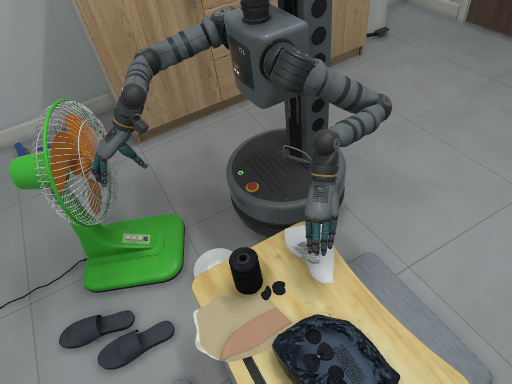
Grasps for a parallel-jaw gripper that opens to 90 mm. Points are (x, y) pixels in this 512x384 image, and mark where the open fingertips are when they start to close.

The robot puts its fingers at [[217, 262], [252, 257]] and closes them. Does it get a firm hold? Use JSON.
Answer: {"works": false, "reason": "finger_hits_object"}

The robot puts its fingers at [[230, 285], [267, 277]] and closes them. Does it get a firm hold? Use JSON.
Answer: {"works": false, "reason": "slips"}

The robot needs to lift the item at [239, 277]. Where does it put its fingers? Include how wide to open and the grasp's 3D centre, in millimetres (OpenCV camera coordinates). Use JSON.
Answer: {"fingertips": [[227, 270], [262, 261]], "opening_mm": 90, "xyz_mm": [-27, 182, 901]}

